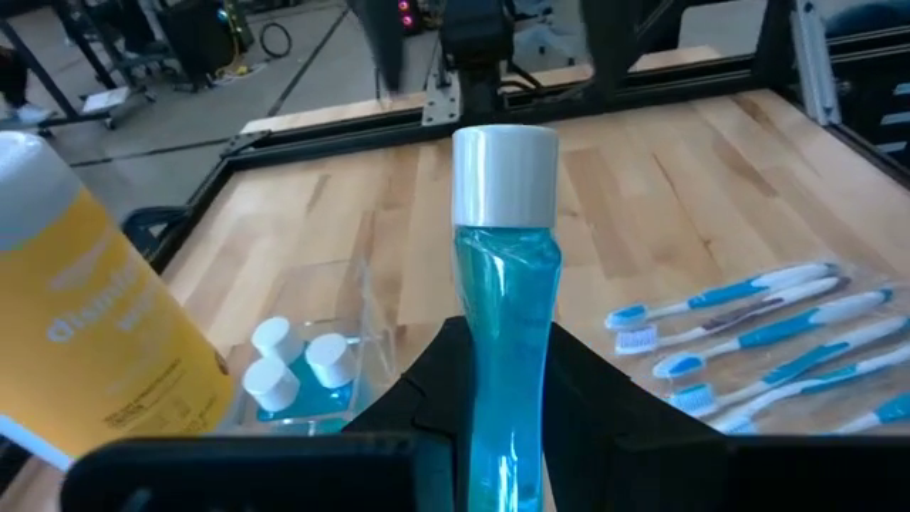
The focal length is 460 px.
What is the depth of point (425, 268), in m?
0.428
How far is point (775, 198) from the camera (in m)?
0.422
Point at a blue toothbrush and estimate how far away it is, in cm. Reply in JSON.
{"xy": [842, 310], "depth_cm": 31.2}
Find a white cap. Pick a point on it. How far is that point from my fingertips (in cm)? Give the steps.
Where the fingertips would meet: at (501, 341), depth: about 11.0 cm
White cap: at (504, 154), depth: about 8.7 cm
Forward = object depth - fingertip depth = 8.7 - 11.0 = -2.3 cm
Right of the fingertips: about -0.2 cm
Down from the fingertips: about -3.9 cm
Straight-line distance = sqrt(forward^2 + right^2 + down^2) = sqrt((-2.3)^2 + (-0.2)^2 + (-3.9)^2) = 4.5 cm
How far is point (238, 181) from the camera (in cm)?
62.9
